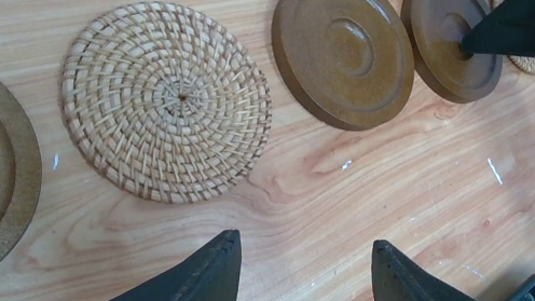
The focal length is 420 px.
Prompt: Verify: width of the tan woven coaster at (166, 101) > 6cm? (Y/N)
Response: Y

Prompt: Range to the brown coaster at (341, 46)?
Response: Close to 28cm.

